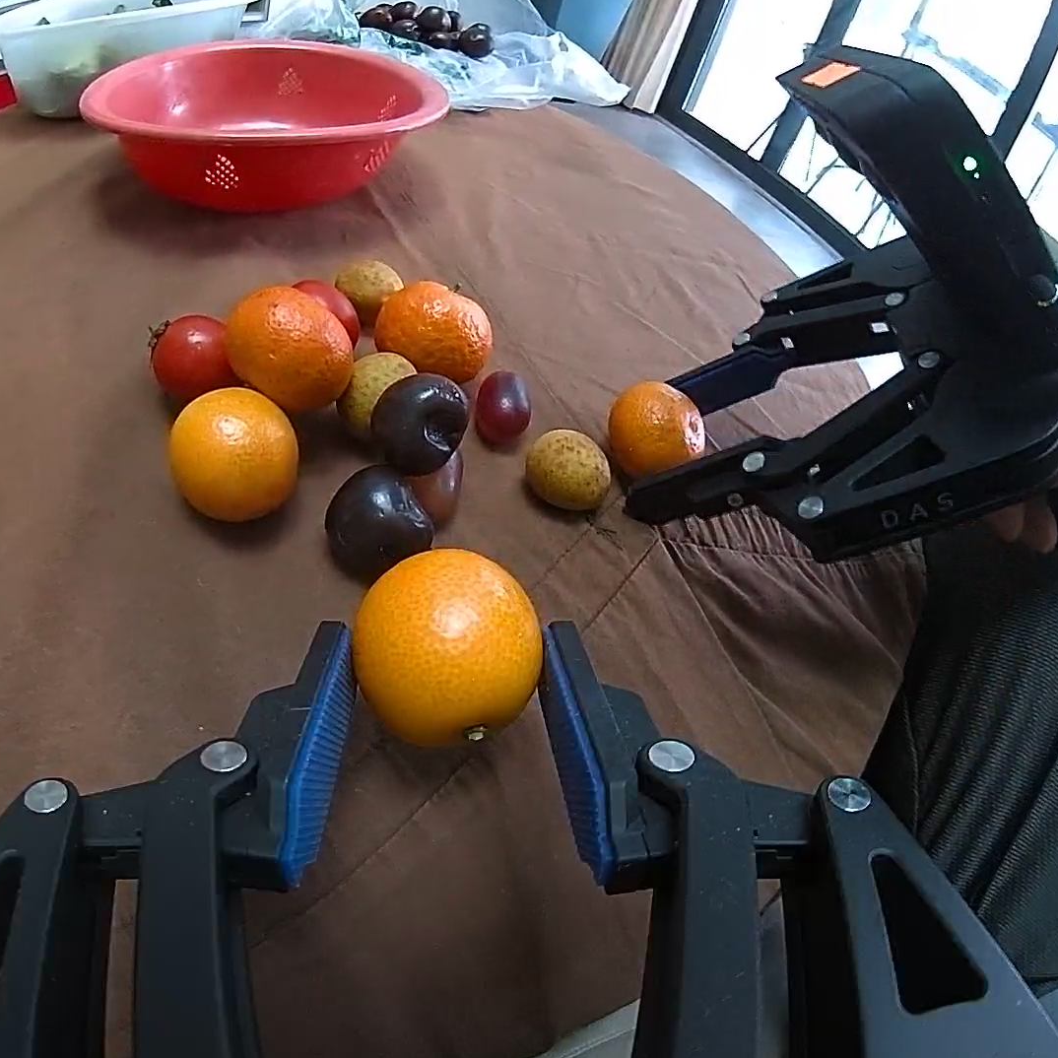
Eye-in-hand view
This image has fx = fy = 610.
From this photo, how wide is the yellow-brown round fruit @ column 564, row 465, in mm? 27
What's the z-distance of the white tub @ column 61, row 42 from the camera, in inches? 10.1
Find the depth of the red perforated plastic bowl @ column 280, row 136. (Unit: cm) 21.0
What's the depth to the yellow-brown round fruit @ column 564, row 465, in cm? 18.5
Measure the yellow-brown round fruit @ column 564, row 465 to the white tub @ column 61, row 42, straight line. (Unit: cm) 41.2
